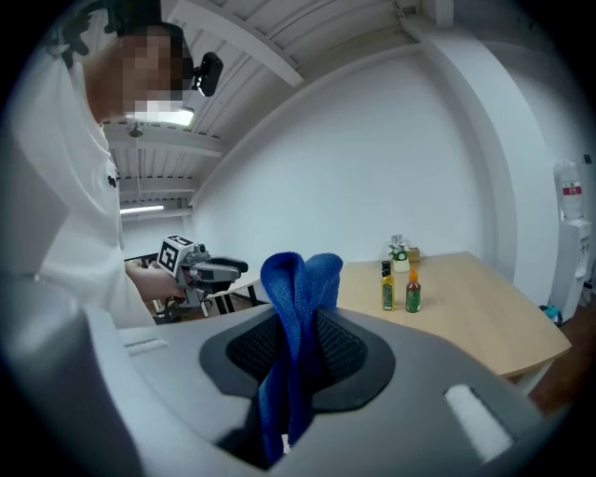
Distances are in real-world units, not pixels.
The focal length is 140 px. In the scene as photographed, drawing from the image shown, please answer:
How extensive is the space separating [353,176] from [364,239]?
0.556 meters

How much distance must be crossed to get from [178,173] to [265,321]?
4223 millimetres

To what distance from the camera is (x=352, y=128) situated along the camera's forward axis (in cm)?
102.6

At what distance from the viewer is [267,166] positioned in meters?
1.681

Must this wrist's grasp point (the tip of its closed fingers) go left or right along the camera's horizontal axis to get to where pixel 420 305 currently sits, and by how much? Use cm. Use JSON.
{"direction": "right", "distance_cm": 50.1}

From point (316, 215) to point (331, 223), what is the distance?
6.89 inches

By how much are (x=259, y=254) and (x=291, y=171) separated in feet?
4.066

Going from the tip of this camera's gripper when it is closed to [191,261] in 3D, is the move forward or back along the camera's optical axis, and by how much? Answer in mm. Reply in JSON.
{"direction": "forward", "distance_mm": 135}

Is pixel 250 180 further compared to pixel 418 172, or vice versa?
pixel 250 180

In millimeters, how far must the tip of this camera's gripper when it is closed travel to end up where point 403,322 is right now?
536

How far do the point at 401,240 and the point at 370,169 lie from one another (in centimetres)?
62.7

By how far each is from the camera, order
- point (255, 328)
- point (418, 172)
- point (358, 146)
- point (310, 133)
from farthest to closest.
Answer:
1. point (310, 133)
2. point (358, 146)
3. point (418, 172)
4. point (255, 328)

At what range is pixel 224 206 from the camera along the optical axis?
2473mm

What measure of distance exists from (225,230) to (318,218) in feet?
6.618

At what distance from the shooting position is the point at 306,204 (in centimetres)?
143.7

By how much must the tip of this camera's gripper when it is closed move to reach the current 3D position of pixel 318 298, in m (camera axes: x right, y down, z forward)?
(0.022, -0.005, -0.005)

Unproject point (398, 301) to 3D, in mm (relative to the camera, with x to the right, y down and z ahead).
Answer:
(439, 289, 512)

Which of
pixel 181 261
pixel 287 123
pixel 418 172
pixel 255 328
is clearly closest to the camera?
pixel 255 328

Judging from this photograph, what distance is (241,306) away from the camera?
7.632ft

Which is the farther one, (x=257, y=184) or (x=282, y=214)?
(x=257, y=184)

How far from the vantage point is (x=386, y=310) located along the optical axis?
0.483 m

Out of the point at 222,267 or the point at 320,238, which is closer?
the point at 222,267

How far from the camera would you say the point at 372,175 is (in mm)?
1022

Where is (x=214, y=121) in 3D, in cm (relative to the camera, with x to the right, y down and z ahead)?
(-131.3, -178.7, 163.7)

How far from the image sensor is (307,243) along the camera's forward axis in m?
1.498

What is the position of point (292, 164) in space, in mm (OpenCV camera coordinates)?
(-65, -793, 1459)

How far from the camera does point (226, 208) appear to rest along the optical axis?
2.438 metres
